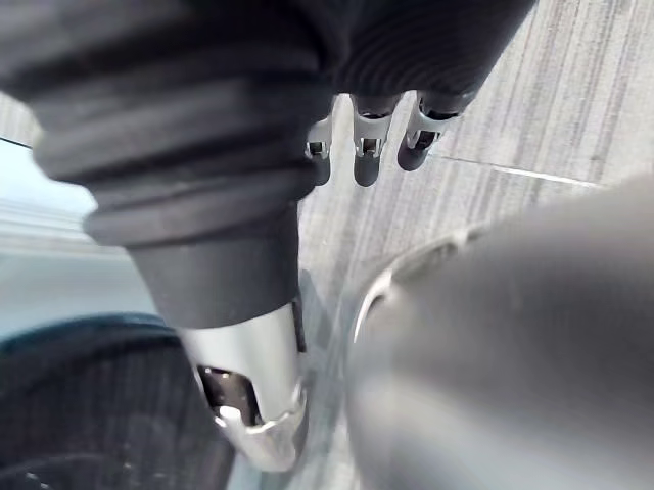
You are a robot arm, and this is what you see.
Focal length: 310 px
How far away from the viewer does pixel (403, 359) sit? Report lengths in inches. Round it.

The range from the camera to pixel (403, 359) is 4 inches.

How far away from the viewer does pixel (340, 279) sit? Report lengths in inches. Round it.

The range from the camera to pixel (340, 279) is 25 inches.

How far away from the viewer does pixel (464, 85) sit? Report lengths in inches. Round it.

The range from the camera to pixel (464, 85) is 4 inches.

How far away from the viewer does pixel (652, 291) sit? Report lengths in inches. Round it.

The range from the camera to pixel (652, 291) is 3 inches.

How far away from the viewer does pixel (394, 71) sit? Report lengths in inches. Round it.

The range from the camera to pixel (394, 71) is 3 inches.

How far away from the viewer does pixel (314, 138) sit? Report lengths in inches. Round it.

The range from the camera to pixel (314, 138) is 6 inches.

